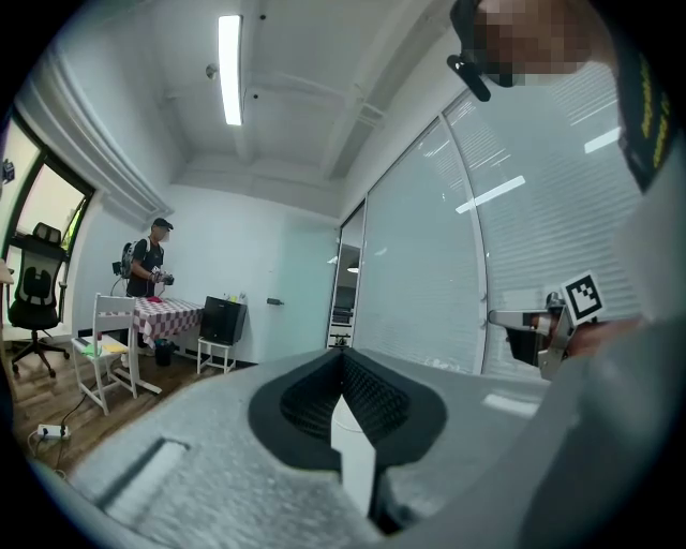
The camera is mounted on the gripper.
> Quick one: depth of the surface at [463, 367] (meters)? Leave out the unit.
0.485
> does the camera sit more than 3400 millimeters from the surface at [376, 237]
No.
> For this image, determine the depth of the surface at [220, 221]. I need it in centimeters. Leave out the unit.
201.9
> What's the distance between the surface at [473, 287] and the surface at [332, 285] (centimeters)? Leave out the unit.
200.3
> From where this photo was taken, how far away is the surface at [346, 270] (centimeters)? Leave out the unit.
253.5
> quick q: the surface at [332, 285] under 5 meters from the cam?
Yes.
